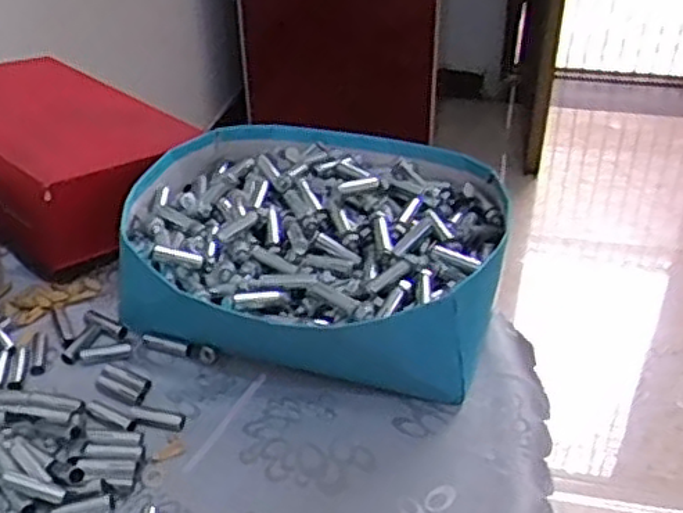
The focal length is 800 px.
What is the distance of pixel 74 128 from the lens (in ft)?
2.45

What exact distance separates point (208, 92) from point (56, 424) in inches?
76.57

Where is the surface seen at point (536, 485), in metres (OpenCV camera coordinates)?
(0.130, 0.152, 0.537)

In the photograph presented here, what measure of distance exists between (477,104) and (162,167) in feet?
7.67

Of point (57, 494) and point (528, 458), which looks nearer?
point (57, 494)

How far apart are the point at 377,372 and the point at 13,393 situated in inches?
10.53

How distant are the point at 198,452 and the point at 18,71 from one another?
1.698 ft

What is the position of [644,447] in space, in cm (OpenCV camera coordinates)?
(58.0, 36.5, 155.3)

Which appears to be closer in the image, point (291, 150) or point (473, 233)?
point (473, 233)

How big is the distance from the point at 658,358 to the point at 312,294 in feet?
4.42

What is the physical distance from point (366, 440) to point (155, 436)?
0.482ft

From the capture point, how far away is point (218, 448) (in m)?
0.56

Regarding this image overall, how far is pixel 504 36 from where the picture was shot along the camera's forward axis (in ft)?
8.86

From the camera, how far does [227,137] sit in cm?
73.9

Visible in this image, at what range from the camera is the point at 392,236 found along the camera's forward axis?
2.037 ft

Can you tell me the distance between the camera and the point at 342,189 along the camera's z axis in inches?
25.56

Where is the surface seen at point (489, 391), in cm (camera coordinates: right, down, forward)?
(10.9, 9.9, 59.4)

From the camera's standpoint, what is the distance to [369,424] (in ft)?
1.87

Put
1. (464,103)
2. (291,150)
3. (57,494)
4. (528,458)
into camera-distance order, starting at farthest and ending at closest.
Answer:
(464,103)
(291,150)
(528,458)
(57,494)

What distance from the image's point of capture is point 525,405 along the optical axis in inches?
23.42

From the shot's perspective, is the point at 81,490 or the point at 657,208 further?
the point at 657,208

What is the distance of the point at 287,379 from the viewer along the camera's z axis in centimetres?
60.8

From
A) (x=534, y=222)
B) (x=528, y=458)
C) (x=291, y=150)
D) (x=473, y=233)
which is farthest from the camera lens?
(x=534, y=222)
